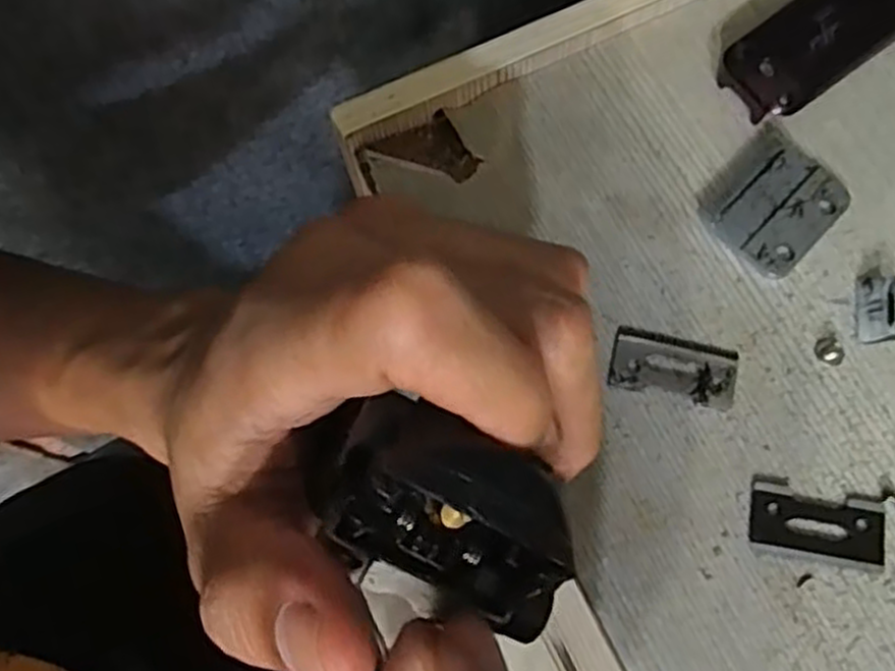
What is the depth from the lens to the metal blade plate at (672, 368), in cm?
25.3
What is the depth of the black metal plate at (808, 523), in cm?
23.6
